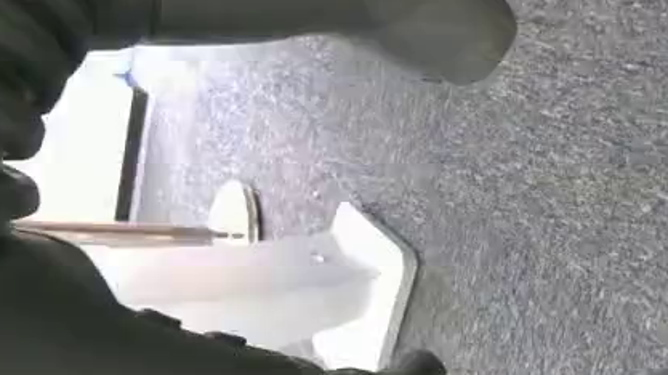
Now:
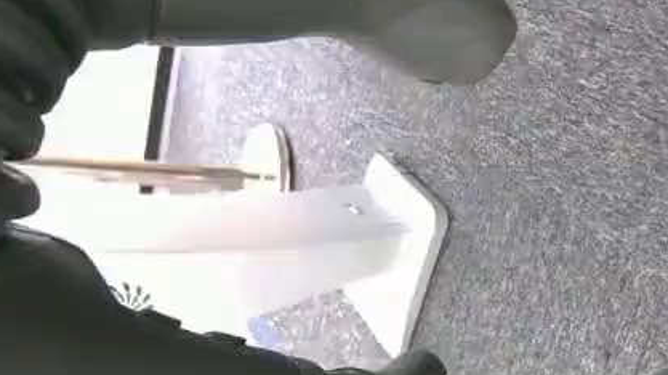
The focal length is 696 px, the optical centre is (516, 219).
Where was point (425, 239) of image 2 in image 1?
[394, 284]
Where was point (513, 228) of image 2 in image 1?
[482, 267]
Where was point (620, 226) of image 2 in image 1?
[590, 255]
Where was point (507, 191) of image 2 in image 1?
[475, 229]
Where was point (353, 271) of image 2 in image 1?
[321, 320]
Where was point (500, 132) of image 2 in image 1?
[466, 170]
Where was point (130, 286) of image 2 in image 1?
hidden
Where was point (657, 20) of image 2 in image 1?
[616, 44]
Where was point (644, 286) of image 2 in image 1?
[618, 315]
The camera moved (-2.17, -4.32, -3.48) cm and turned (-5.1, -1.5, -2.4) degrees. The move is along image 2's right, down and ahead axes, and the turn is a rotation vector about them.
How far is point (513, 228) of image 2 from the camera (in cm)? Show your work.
In image 1: (482, 267)
Lens distortion: small
With the camera's turn undone = (482, 267) rotated by (5.1, 1.5, 2.4) degrees = (500, 204)
Shift in y = 204 - 228 = -24 px
Pixels from centre = 204 - 219 = -15 px
Depth = (focal length · move down - pixels from centre · move ahead) / shift = (696 · (-4.32) - (-15) · (-3.48)) / (-24) = (-3006.72 - 52.2) / (-24) = -3058.92 / (-24) = 127.5 cm
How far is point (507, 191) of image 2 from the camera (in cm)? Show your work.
In image 1: (475, 229)
Lens distortion: small
With the camera's turn undone = (475, 229) rotated by (5.1, 1.5, 2.4) degrees = (494, 166)
Shift in y = 166 - 191 = -25 px
Pixels from centre = 166 - 219 = -53 px
Depth = (focal length · move down - pixels from centre · move ahead) / shift = (696 · (-4.32) - (-53) · (-3.48)) / (-25) = (-3006.72 - 184.44) / (-25) = -3191.16 / (-25) = 127.6 cm
